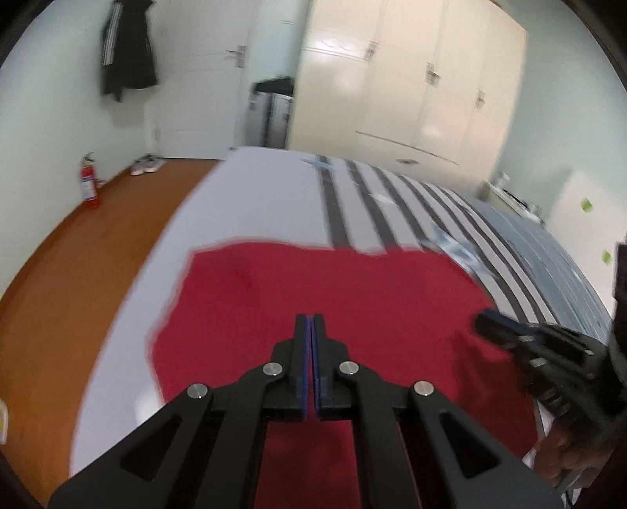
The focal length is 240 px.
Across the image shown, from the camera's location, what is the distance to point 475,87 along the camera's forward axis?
1.002 meters

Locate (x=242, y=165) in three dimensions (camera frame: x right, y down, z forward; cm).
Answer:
(-17.5, -24.1, 59.9)

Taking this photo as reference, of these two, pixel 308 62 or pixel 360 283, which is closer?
pixel 360 283

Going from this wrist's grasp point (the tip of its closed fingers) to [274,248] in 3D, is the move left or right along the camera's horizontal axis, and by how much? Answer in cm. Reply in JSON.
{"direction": "left", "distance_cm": 2.6}

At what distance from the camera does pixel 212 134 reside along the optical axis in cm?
178.0

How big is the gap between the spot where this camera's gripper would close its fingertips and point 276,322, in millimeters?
24

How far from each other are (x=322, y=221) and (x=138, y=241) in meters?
1.059

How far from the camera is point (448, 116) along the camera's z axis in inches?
46.18

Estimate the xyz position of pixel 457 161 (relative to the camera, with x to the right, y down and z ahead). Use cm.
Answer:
(106.1, -65.7, 136.2)

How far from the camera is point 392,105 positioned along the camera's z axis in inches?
45.95

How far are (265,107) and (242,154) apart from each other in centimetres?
87.6

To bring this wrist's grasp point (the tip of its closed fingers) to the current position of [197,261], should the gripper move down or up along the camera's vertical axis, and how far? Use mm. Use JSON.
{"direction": "up", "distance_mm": 29}

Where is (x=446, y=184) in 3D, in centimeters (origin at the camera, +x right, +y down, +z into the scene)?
(100.5, -50.8, 147.7)

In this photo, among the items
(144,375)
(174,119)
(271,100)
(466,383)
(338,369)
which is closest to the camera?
(338,369)

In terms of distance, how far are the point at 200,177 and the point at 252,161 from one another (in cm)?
123.6

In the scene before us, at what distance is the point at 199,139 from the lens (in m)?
1.803

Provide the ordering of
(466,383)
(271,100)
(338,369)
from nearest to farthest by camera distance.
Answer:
(338,369) < (466,383) < (271,100)

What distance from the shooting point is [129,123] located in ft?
4.454

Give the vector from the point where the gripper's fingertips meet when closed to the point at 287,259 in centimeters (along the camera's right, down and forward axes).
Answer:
(-1.5, -3.2, 5.1)

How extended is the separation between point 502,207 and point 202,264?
1828 mm

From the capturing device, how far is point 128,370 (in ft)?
0.556

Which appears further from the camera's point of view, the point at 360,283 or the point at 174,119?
the point at 174,119

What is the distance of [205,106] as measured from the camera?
161.5cm

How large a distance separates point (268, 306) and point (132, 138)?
226.5 centimetres

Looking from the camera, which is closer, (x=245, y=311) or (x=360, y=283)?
(x=245, y=311)

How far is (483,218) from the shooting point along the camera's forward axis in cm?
67.9

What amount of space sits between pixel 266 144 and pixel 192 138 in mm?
901
